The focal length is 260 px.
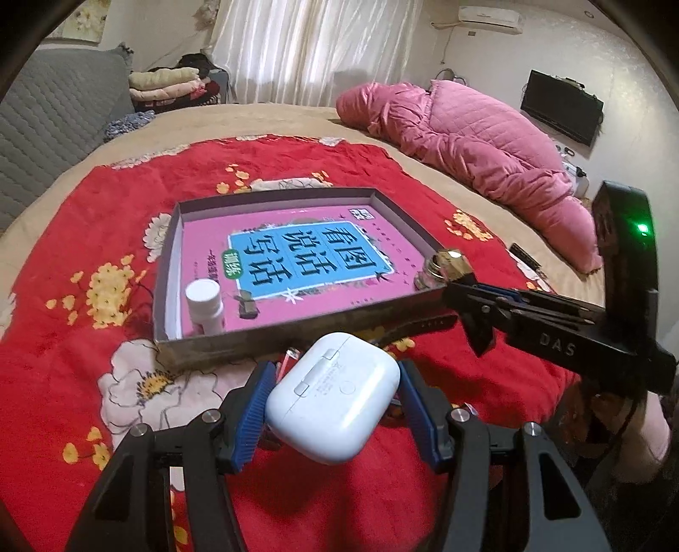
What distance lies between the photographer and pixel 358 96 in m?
0.876

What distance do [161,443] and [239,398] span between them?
0.035 metres

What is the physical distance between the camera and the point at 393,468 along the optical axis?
0.486ft

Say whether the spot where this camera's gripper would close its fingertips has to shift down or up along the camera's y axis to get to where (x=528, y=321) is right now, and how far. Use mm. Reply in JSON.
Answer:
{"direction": "up", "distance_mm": 22}

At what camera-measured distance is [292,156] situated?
519 mm

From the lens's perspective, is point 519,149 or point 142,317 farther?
point 519,149

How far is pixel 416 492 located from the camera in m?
0.136

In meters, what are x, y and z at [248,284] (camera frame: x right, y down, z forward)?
(-0.084, -0.012, 0.239)

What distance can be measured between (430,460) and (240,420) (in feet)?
0.205

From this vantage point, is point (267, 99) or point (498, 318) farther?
point (267, 99)

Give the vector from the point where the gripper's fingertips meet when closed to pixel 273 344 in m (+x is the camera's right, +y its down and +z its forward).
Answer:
(-0.048, 0.001, 0.060)

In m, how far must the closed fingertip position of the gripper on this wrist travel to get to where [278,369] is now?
0.068

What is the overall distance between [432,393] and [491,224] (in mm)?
569

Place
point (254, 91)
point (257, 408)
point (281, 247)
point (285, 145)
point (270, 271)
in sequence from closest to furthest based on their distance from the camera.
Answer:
point (257, 408) → point (270, 271) → point (281, 247) → point (285, 145) → point (254, 91)

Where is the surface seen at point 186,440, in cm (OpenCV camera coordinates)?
(-4.6, 4.3, 6.1)

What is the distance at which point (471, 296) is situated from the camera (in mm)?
162

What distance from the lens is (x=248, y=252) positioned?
0.891 feet

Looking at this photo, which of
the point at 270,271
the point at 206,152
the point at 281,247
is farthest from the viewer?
the point at 206,152

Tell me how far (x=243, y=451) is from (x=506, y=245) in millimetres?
553

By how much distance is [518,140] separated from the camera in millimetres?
671

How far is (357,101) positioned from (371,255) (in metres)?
0.977

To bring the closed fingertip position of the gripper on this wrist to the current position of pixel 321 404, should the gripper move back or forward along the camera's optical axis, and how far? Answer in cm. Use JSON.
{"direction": "back", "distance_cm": 3.9}

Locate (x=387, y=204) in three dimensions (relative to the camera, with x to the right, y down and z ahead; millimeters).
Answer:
(77, -140, 373)

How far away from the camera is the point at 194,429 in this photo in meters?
0.066

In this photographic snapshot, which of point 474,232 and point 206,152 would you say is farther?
point 206,152

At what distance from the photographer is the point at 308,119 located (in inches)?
38.53

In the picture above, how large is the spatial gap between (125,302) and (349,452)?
0.838ft
